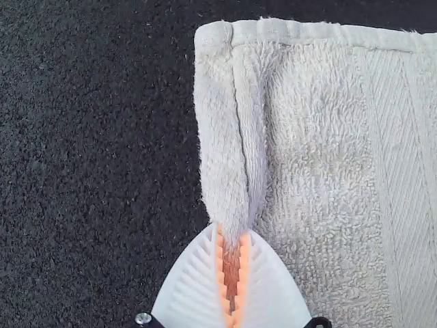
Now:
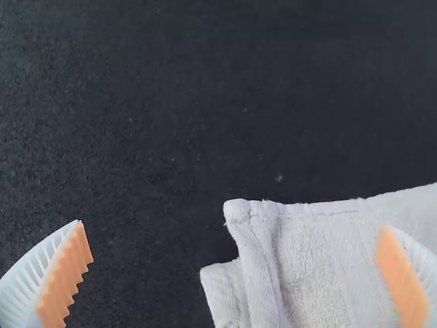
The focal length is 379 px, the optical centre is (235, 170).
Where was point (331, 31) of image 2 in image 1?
out of view
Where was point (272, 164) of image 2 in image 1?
out of view
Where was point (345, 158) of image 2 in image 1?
out of view
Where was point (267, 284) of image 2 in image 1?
moved
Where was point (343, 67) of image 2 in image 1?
out of view
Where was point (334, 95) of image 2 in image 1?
out of view
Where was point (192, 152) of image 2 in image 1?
out of view
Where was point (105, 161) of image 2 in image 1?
out of view
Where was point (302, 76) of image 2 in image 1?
out of view
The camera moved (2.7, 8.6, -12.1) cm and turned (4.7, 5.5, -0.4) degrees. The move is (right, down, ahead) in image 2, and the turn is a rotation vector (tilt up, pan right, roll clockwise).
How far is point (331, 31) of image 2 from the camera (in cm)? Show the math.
In image 1: out of view, so can't triangulate
Estimated depth ≈ 26.4 cm
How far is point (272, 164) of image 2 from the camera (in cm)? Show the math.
In image 1: out of view, so can't triangulate
Estimated depth ≈ 23.0 cm
